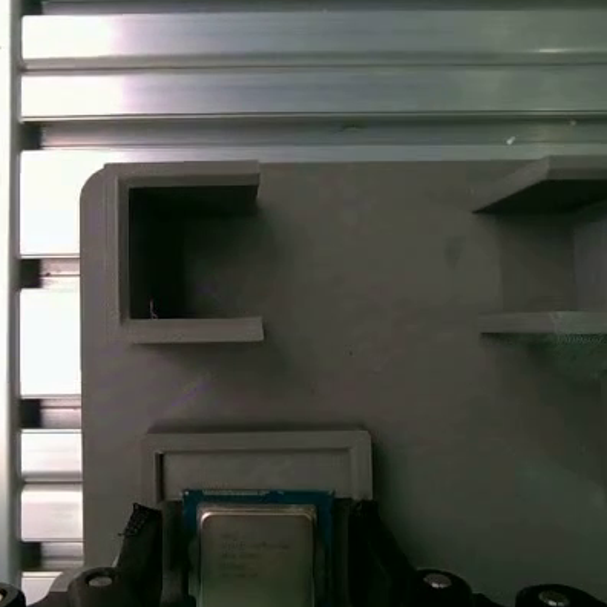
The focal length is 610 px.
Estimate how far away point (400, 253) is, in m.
0.17
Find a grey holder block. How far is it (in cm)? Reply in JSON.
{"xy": [600, 236], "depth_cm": 15.2}
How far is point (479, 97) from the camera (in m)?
0.17
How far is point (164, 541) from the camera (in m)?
0.15
